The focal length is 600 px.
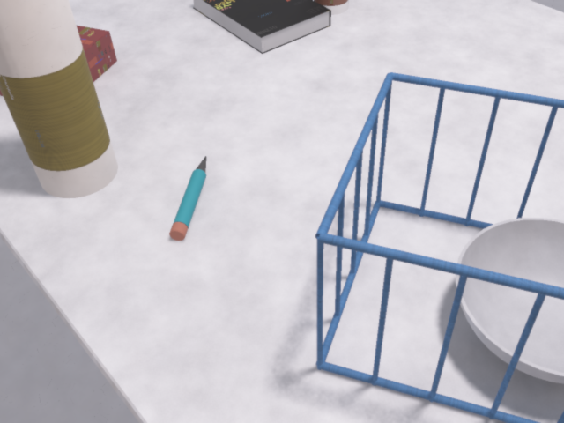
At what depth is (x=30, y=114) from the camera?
0.61 m

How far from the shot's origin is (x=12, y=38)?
1.807ft

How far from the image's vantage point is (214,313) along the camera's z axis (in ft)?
1.85

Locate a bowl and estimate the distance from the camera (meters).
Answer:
(560, 321), 0.535 meters

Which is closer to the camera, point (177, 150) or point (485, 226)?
point (485, 226)

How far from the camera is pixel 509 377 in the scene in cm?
43.2

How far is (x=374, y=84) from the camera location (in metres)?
0.83

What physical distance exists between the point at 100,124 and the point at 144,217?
11.1 cm

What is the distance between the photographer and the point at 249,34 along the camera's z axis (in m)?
0.91

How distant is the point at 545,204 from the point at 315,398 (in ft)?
1.12

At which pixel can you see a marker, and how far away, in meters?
(189, 203), 0.650 meters

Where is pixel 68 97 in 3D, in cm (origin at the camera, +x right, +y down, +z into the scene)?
(-21.1, -11.3, 60.8)

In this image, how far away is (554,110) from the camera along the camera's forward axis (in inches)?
19.97

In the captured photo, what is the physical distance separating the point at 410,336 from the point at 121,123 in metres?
0.46

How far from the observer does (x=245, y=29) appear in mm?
910

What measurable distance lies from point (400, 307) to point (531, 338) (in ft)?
0.39

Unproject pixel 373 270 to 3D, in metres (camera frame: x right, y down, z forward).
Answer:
(0.090, 0.059, 0.592)
